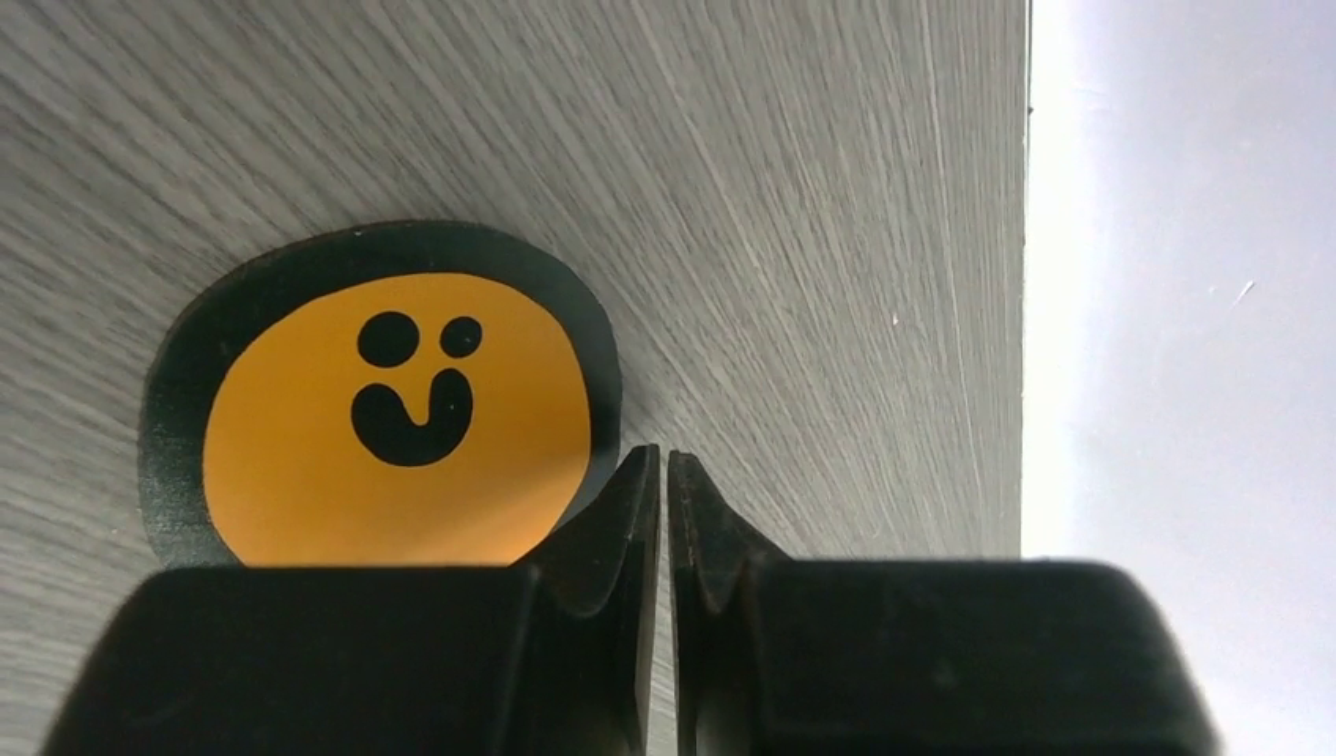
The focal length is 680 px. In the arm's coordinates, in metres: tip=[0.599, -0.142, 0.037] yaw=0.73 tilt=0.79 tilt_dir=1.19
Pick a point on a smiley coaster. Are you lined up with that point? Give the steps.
Smiley coaster: pixel (382, 418)
Where the gripper would land if lowered straight down: (621, 440)
Offset right in the picture ~ -0.050 m
Offset up in the picture ~ 0.028 m
Picture right, in the arm's axes = (cos(yaw), sin(yaw)) = (cos(0.73), sin(0.73)) = (0.745, 0.667)
Picture up, in the arm's axes = (-sin(yaw), cos(yaw)) = (-0.667, 0.745)
Move = offset right * picture right + offset up * picture up = -0.050 * (0.745, 0.667) + 0.028 * (-0.667, 0.745) = (-0.056, -0.012) m
New position = tip + move = (0.599, -0.142) + (-0.056, -0.012) = (0.543, -0.154) m
Length of the move = sqrt((-0.056)**2 + (-0.012)**2) = 0.057 m
Lined up (within 0.02 m)? 0.057 >= 0.02, so no
